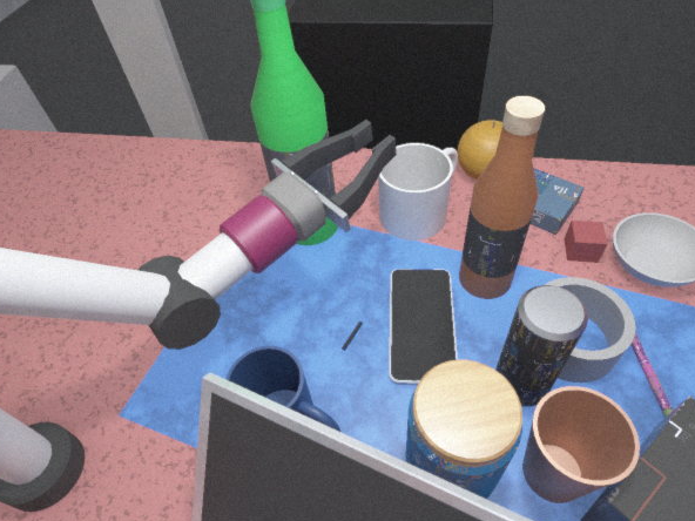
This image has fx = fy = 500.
Based on this photo, what's the distance between the bowl located at (662, 250) and the cube located at (585, 241) in centimeters? Just the number.
10.3
i need the depth for the spot at (674, 225)
Use centimeters. Just the number.
58.3
Tell me how far into the scene the jar located at (464, 425) sits, measured from the camera. Use centimeters. Just the number.
35.7
So how far away from us is the spot at (569, 359) in this picture in centimeters? Just the number.
47.3
Need depth of the spot at (20, 156) from the camera. Use centimeters. Just the number.
80.3
80 centimetres: is the bottle located at (503, 204) farther than that from the camera?
no
